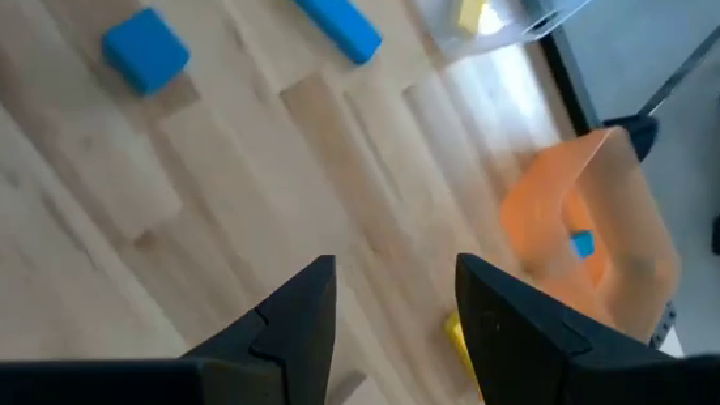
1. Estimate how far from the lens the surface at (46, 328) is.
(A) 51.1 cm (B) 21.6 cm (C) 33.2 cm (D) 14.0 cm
(B)
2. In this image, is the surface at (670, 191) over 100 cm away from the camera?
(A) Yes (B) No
(A)
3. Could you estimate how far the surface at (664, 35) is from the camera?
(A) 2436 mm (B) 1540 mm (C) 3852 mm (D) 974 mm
(A)
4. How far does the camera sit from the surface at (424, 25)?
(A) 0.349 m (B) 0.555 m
(A)
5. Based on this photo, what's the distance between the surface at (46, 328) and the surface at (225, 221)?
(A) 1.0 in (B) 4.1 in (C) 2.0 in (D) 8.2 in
(B)
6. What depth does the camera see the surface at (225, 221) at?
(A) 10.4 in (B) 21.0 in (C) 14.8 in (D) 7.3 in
(A)
